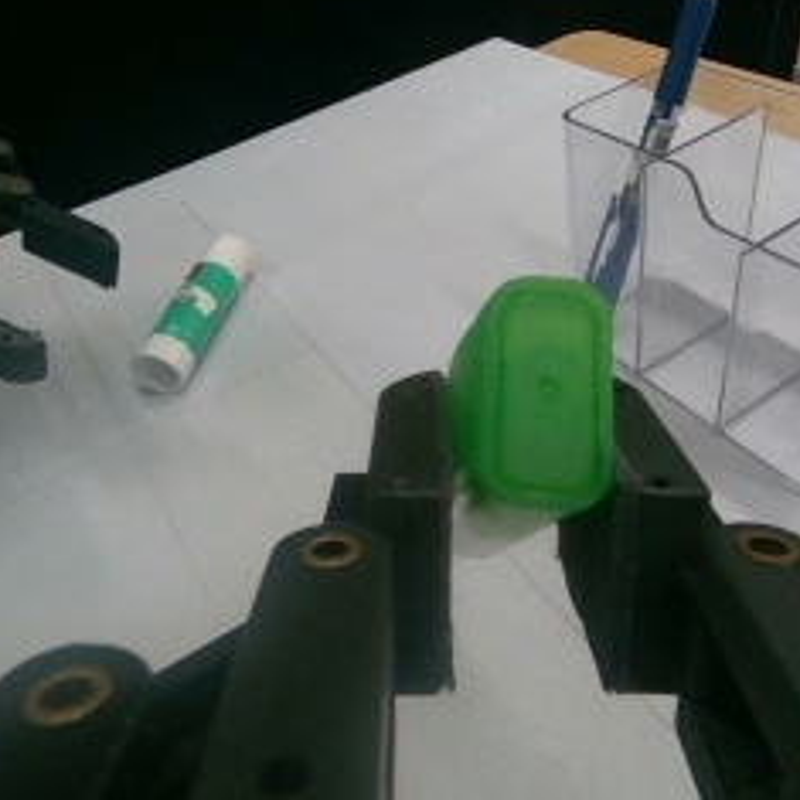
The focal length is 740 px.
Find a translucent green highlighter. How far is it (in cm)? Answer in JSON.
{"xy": [532, 376], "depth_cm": 8.4}
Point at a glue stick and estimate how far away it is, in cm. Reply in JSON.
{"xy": [192, 318], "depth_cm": 35.1}
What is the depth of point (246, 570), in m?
0.266
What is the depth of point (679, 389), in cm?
28.5
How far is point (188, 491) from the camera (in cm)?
29.8
